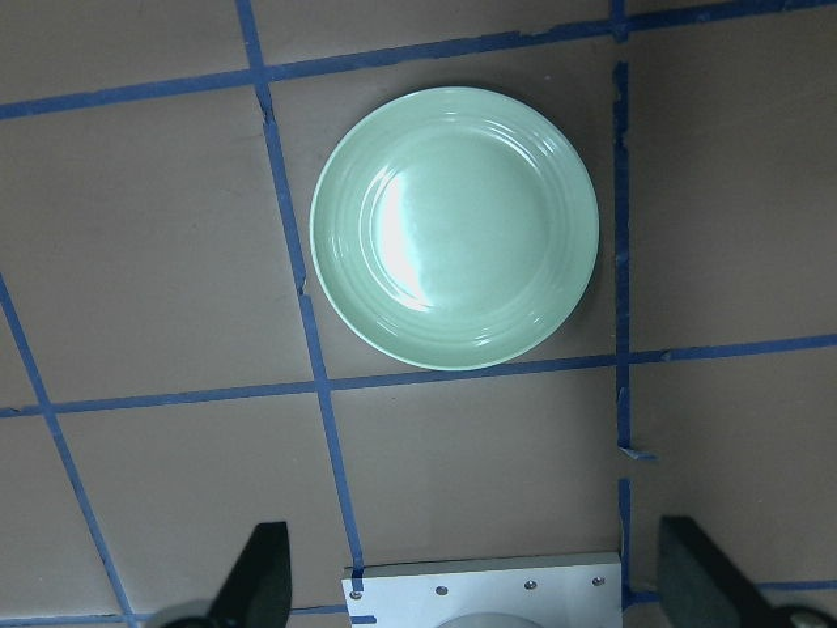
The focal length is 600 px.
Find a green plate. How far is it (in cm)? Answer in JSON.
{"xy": [454, 226], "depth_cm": 43.8}
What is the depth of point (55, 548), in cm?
57.6
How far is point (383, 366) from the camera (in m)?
0.487
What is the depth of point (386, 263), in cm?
45.1
